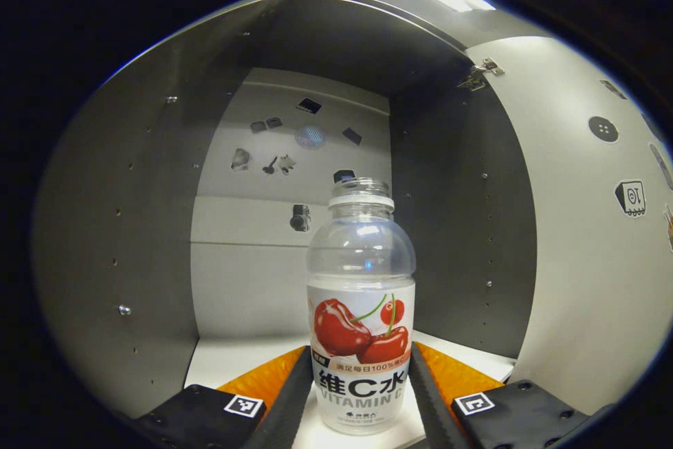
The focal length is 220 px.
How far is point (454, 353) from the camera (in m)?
0.25
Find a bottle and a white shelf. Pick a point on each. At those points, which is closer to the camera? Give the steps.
Bottle: pixel (361, 307), depth ≈ 10.0 cm
White shelf: pixel (229, 355), depth ≈ 22.6 cm
Depths: 10.0 < 22.6
Answer: bottle
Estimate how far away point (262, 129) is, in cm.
31.2
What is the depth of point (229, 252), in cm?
28.6
